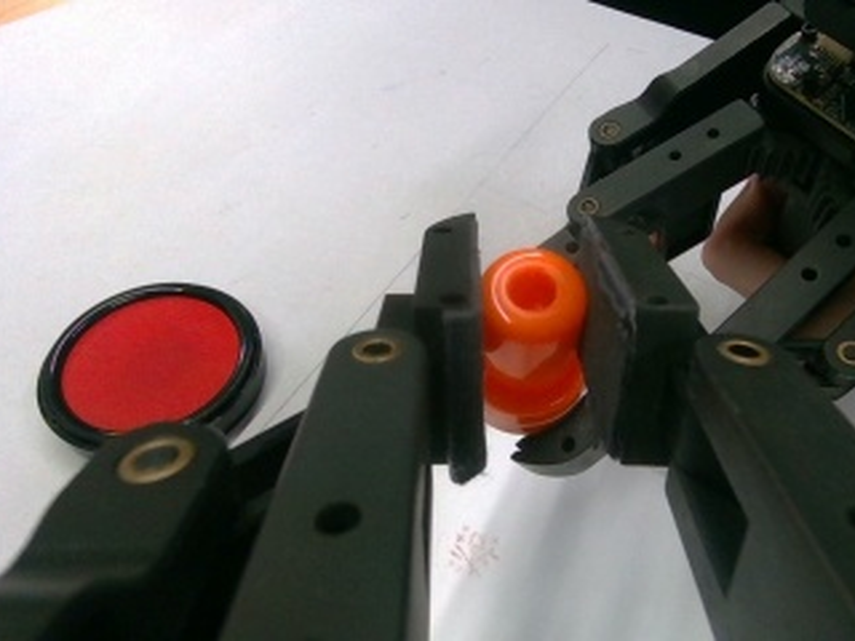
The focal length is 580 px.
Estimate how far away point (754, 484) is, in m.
0.06
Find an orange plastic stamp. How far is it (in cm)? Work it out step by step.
Location: (533, 289)
Endpoints: (535, 249), (535, 431)
Size in the image = 431 - 249 = 182 px
True size ~ 3.3 cm
Depth = focal length * true size / size in the image = 580 * 3.3 / 182 = 10.5 cm
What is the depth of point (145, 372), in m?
0.19
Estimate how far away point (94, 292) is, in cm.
22.2
